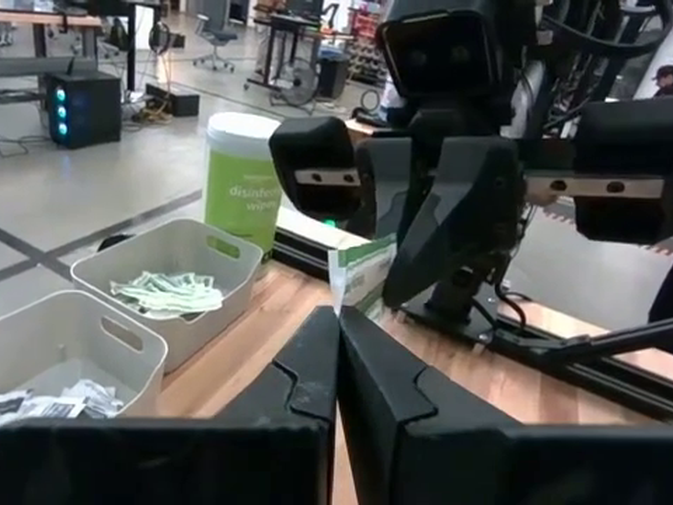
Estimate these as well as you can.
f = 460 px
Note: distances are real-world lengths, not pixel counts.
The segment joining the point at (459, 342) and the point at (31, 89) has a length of 4215 mm.
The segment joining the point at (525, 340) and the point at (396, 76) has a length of 503 mm.
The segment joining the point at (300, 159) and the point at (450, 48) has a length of 93 mm.
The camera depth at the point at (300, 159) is 253 mm.
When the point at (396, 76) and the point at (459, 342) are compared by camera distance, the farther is the point at (459, 342).
